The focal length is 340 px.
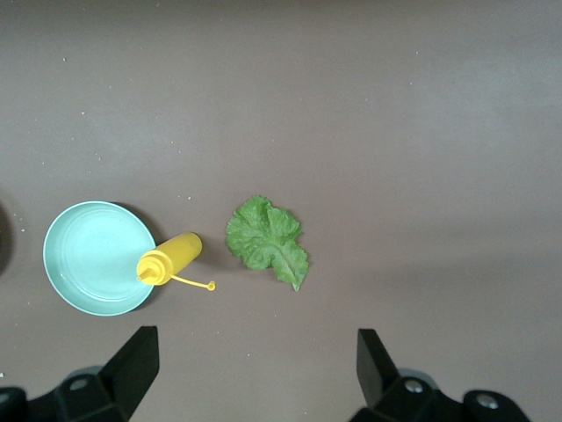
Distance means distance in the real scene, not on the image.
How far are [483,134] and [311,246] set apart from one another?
324mm

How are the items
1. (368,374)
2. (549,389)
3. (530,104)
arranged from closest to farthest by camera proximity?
(368,374), (530,104), (549,389)

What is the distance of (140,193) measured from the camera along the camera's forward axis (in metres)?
0.572

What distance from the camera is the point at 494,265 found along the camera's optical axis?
554 millimetres

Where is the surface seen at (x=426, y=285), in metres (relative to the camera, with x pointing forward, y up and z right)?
(0.565, -0.121, 0.239)

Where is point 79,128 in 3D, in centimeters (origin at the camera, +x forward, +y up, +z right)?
(56.3, 14.0, -34.0)

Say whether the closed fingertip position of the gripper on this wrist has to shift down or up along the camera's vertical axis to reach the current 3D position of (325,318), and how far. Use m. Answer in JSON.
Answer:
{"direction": "down", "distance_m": 0.122}

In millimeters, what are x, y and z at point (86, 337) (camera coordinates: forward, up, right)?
(614, -227, -359)

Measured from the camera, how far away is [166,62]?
0.540 metres

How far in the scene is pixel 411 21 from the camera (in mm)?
512

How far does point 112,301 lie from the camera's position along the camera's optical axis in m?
0.588

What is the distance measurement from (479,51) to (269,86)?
0.326 m

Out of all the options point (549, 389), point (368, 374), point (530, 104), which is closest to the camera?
point (368, 374)

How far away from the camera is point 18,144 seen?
57.2 cm

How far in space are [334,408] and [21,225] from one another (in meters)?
0.642

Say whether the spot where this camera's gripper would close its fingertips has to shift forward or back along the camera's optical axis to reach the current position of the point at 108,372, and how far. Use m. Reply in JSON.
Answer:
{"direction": "back", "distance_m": 0.050}

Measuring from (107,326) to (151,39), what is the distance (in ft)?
1.636

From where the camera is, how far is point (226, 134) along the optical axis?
21.67 inches

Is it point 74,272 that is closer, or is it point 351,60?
point 351,60

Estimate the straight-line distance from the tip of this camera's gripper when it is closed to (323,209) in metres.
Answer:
0.407

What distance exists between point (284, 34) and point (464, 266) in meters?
0.472

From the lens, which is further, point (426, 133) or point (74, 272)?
point (74, 272)

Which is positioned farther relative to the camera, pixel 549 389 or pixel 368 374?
pixel 549 389

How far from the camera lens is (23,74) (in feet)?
1.822

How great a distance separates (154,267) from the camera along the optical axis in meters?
0.429

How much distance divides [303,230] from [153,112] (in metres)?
0.312

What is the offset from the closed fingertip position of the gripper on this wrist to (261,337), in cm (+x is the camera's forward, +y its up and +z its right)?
(43.1, -15.9, -2.8)
